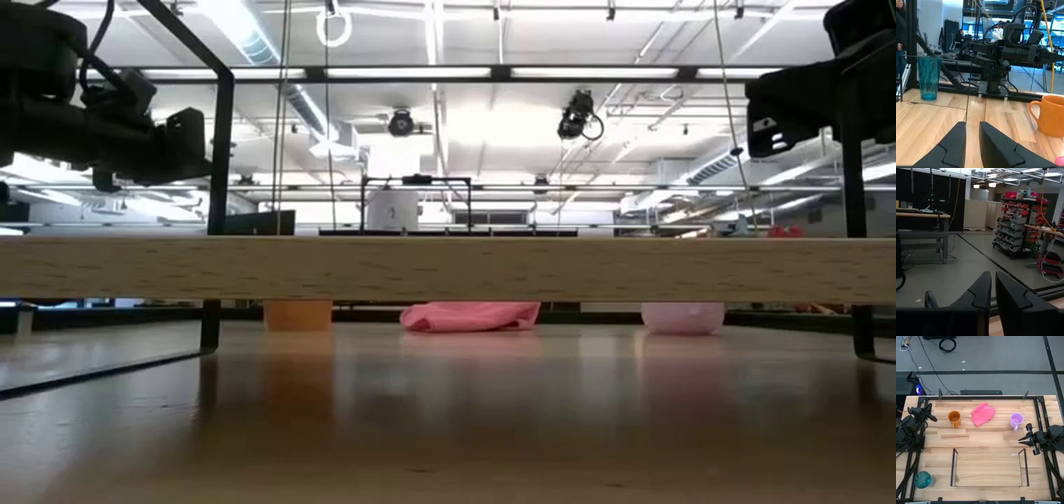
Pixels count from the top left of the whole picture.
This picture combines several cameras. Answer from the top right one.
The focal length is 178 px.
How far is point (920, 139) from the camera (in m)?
0.418
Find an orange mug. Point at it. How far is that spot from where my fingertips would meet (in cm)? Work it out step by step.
Where the fingertips would meet: pixel (974, 128), depth ~ 10.9 cm
Orange mug: pixel (1055, 114), depth ~ 45.7 cm
Ahead = object depth - fingertip depth = 45.7 - 10.9 = 34.8 cm
Right of the fingertips ~ 24.3 cm
Down from the fingertips ~ 2.5 cm
Distance = sqrt(ahead**2 + right**2 + down**2) = sqrt(34.8**2 + 24.3**2 + 2.5**2) = 42.5 cm
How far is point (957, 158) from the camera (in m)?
0.063
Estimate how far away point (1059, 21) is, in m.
4.837
